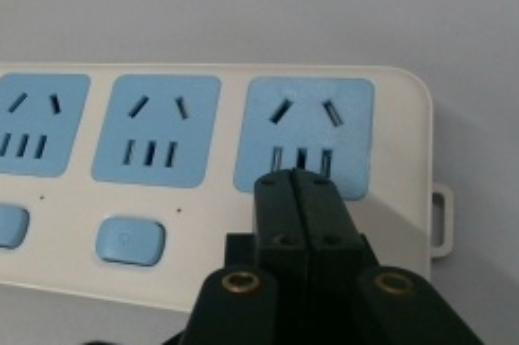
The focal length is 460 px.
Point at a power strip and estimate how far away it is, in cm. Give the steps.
Position in the image: (145, 178)
Edge pixels: (145, 303), (148, 66)
Size in pixels = sqrt((148 - 145)^2 + (303 - 66)^2) = 237 px
Real size: about 6.9 cm
Depth = focal length * real size / size in pixels = 460 * 6.9 / 237 = 13.4 cm
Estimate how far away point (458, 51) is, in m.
0.151
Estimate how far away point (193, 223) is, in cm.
11.9
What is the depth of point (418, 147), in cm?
11.4
